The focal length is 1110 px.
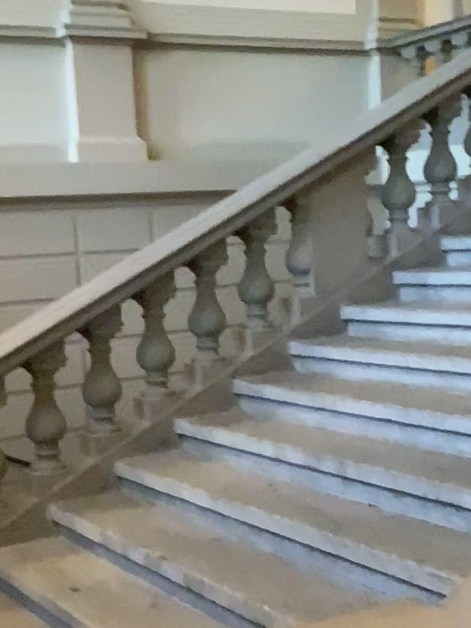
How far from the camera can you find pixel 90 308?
16.0ft

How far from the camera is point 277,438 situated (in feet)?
14.9

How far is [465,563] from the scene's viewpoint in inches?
131

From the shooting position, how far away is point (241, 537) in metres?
4.03

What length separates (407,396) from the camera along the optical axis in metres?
4.43

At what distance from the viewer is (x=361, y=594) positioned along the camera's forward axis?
3.46 m

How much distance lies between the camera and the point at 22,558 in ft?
15.2

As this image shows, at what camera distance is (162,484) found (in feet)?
15.3

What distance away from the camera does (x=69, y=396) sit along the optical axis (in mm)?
4924
